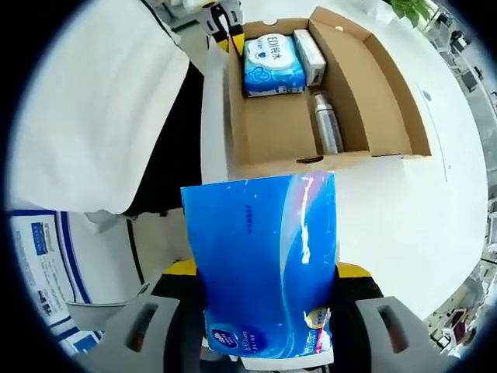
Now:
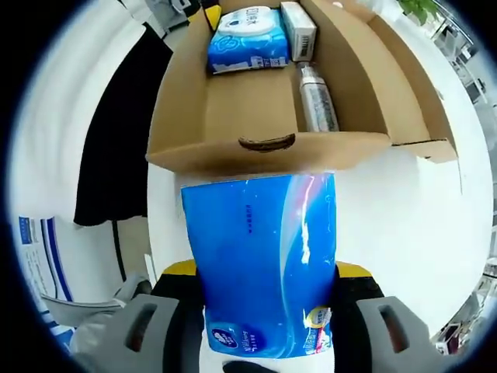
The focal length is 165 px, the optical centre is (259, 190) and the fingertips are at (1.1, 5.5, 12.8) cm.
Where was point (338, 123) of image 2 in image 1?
[342, 140]
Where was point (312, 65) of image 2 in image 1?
[323, 93]
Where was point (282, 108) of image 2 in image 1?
[303, 128]
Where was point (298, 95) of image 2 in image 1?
[314, 118]
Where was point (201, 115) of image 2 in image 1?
[244, 133]
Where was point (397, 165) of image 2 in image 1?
[385, 164]
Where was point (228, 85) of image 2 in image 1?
[261, 108]
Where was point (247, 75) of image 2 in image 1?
[274, 99]
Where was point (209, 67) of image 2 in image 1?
[244, 92]
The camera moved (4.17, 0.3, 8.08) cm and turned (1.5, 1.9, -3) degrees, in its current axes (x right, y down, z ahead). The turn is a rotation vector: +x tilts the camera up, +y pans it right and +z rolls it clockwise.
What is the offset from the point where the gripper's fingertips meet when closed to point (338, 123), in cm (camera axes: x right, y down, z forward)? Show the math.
Match in image 1: (342, 140)
Lens distortion: noticeable, but triangulation still works here
With the camera's turn undone = (342, 140) rotated by (-1.5, -1.9, 3) degrees = (337, 150)
Disparity in y = 150 - 123 = 27 px
Pixels from centre = 150 - 190 = -40 px
Depth = (focal length * move down - pixels from centre * move ahead) / disparity = (165 * 0.3 - (-40) * 8.08) / 27 = (49.5 - (-323.2)) / 27 = 372.7 / 27 = 13.8 cm
Right of the camera: about 7.6 cm
Down from the camera: about -6.6 cm
From the fingertips = (right, down, depth) - fingertips = (7.6, -6.6, 13.8) - (1.1, 5.5, 12.8) = (6.5, -12.1, 1.0) cm
Would the fingertips close on that exact spot? no
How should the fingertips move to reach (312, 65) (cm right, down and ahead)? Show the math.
Match in image 1: (323, 93)
Lens distortion: too large to triangulate
Estimated depth: about 14.8 cm
Right of the camera: about 6.3 cm
Down from the camera: about -15.0 cm
From the fingertips = (right, down, depth) - fingertips = (6.3, -15.0, 14.8) - (1.1, 5.5, 12.8) = (5.2, -20.5, 2.0) cm
Would the fingertips close on that exact spot? no
